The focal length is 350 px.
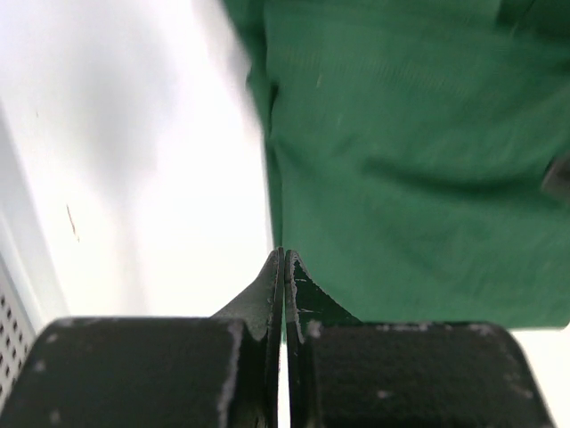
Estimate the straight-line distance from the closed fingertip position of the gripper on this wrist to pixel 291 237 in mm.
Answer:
70

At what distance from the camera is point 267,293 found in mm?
98

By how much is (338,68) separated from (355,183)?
0.066 metres

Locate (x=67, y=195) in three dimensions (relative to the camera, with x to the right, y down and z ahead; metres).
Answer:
(-0.136, -0.013, 0.213)

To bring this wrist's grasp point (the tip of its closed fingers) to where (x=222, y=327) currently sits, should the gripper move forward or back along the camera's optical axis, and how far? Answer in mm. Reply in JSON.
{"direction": "back", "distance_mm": 114}

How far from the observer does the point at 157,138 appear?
7.99 inches

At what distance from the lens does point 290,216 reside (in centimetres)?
21.4

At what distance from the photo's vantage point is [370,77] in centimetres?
17.7

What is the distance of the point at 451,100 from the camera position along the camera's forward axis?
0.184 m

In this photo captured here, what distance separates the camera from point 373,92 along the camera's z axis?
0.182m

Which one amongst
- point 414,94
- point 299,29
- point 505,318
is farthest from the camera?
point 505,318

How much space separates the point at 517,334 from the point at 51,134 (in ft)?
1.288

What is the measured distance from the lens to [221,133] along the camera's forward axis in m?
0.205

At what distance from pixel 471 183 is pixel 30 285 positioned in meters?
0.296

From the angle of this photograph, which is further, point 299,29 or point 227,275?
point 227,275

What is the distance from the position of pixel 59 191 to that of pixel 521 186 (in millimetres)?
280

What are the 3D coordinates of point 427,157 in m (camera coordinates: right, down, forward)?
(0.082, -0.035, 0.204)

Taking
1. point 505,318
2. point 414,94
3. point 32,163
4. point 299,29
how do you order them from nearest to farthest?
point 299,29 → point 414,94 → point 32,163 → point 505,318

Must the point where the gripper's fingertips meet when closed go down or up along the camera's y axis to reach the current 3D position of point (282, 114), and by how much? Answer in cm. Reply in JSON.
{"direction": "up", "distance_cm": 7.1}

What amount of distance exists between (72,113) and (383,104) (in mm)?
171

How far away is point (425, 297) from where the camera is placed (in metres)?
0.240

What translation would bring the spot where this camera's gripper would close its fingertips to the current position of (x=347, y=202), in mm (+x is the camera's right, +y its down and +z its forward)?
(38, -26, 64)

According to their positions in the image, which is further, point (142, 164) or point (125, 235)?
point (125, 235)

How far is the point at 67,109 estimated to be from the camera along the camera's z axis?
191 mm

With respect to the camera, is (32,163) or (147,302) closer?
(32,163)

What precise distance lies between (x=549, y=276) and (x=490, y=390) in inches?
10.17

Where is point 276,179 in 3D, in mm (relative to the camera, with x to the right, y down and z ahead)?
(-7, -23, 215)
